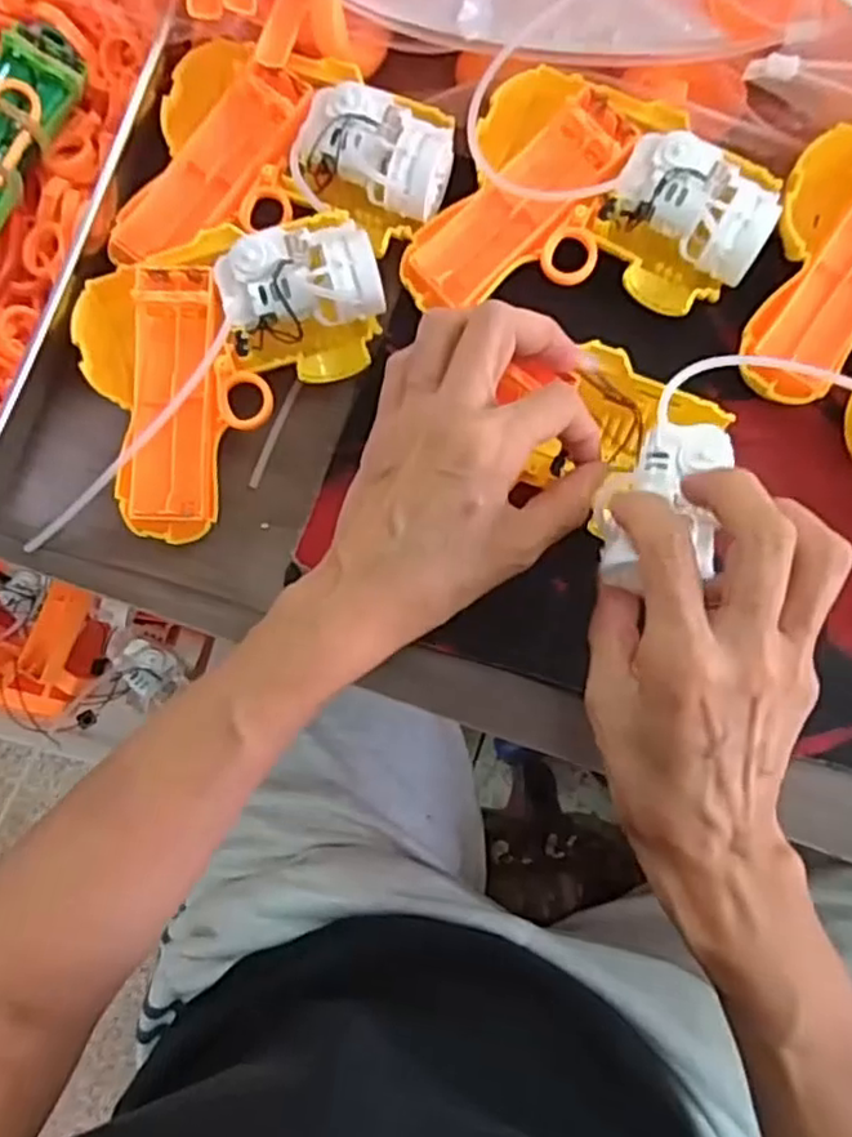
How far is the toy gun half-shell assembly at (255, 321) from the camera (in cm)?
34.6
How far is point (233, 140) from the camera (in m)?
0.35
